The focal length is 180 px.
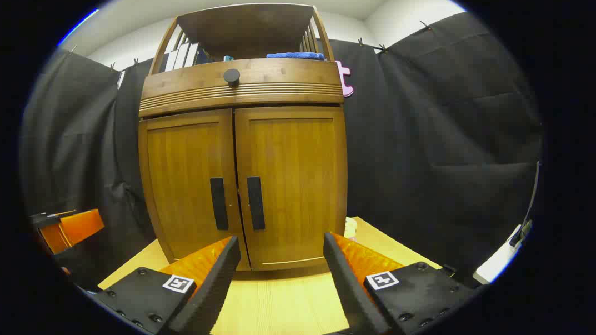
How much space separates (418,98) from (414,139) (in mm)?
307

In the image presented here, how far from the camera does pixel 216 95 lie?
374mm

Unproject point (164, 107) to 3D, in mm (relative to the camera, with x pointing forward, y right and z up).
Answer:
(340, -341, 176)

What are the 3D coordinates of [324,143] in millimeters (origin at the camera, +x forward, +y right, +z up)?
(445, 69, 70)

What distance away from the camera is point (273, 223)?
449mm

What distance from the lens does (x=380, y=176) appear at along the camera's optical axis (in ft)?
3.602

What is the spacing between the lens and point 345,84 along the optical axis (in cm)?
100.3

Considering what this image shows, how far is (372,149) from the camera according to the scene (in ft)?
3.524

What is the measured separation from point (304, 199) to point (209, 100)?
0.378 m

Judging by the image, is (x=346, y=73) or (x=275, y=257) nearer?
(x=275, y=257)

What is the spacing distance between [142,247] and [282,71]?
59.11 inches

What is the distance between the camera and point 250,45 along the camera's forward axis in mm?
704

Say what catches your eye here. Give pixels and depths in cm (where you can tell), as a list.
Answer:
- pale bench (277, 301)
- wooden shoe cabinet (244, 179): 41.8 cm

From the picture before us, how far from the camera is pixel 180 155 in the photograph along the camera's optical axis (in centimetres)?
37.4

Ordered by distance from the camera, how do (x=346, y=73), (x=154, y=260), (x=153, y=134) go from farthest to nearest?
(x=346, y=73)
(x=154, y=260)
(x=153, y=134)

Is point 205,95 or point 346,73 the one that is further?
point 346,73

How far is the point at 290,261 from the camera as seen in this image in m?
0.488

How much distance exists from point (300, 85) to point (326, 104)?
9.0 centimetres
